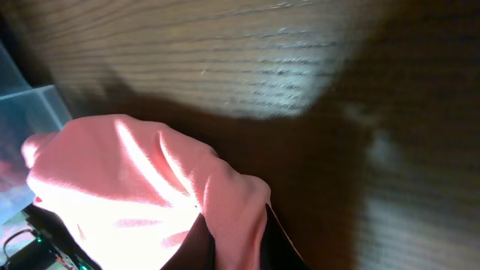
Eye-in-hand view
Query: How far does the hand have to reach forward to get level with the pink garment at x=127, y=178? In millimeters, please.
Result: 16 mm more.
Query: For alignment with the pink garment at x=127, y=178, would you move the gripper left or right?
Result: Should be left.
